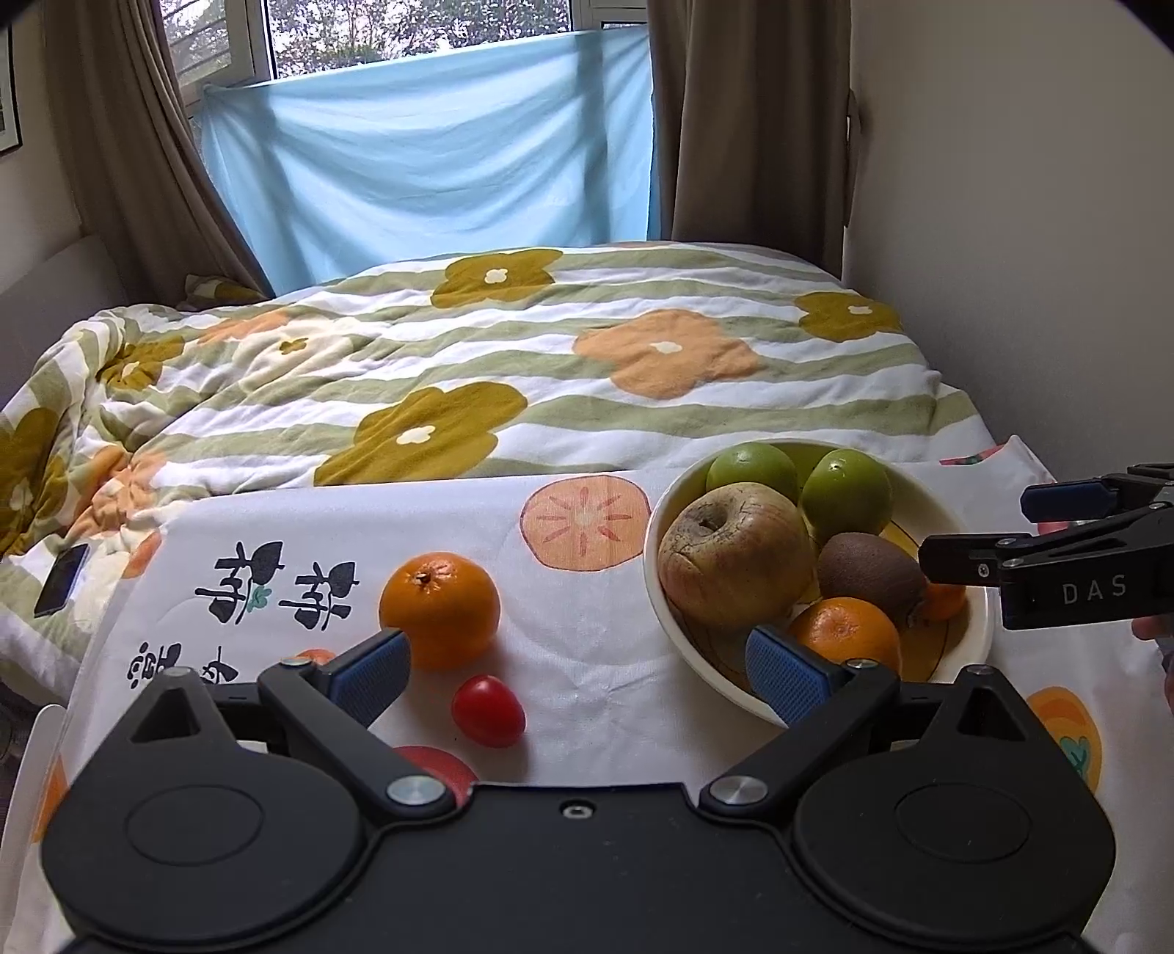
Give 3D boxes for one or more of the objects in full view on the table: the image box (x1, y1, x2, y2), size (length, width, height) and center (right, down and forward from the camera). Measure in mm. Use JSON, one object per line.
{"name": "red cherry tomato", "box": [451, 675, 526, 748], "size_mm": [31, 26, 24], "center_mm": [-44, 110, 230]}

